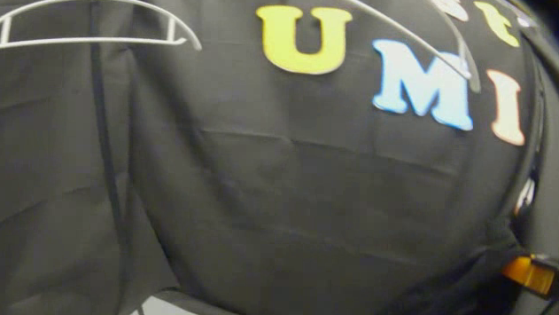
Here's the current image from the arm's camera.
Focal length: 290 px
In the real scene, the point at 184,116 and the point at 388,105 are separated by 72.4cm, point to point.
The real-world distance between the point at 31,51 and the point at 187,207 is approximately 88.0cm.
The point at 184,116 lies at roughly 98.2cm from the camera.
In this photo, of the point at 31,51 and the point at 194,148, the one closer to the camera is the point at 31,51.
Relative to the camera, the point at 187,207 sits at a depth of 104.0cm.
Along the camera's viewing axis, the point at 128,153 is 98.1cm out.
The distance from the camera to the point at 388,105 is 92.1cm.
The image puts the point at 313,116 at a depth of 94.6cm.
